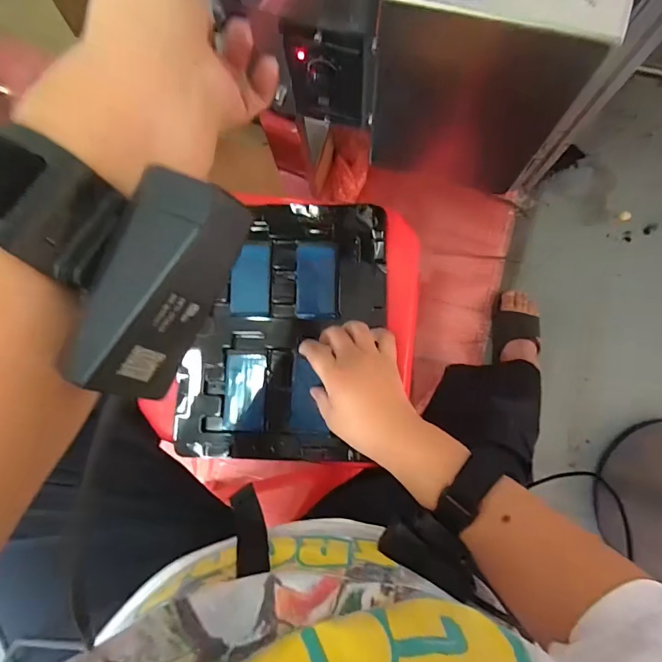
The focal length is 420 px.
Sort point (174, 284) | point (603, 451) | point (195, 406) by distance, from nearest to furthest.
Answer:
1. point (174, 284)
2. point (195, 406)
3. point (603, 451)

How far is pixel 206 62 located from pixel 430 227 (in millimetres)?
875

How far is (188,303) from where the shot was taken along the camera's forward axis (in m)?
0.128

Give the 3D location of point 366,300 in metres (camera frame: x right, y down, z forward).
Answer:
(0.039, -0.034, 0.465)

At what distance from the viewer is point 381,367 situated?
37.6 centimetres

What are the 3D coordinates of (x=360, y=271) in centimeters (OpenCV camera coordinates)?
(3.3, -6.6, 46.8)

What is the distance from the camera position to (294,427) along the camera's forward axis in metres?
0.446

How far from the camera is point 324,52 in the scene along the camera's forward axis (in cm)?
30.0

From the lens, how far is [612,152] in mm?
971

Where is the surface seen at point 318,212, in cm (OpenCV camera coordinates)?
(-1.4, -13.1, 46.8)

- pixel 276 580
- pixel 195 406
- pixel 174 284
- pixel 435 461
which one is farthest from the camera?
pixel 195 406

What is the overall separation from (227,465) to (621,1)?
92.1cm

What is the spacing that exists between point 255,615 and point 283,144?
425 mm

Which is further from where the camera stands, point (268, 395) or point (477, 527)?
point (268, 395)

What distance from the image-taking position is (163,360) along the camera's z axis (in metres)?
0.133

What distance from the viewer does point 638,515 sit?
0.898 meters

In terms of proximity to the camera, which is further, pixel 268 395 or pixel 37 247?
pixel 268 395

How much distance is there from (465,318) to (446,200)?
0.886 ft

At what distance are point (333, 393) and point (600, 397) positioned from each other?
791 millimetres

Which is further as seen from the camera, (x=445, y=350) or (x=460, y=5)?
(x=445, y=350)

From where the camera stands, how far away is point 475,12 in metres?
0.220

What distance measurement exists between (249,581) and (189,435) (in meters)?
0.207

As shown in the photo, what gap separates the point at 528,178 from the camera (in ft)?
2.884
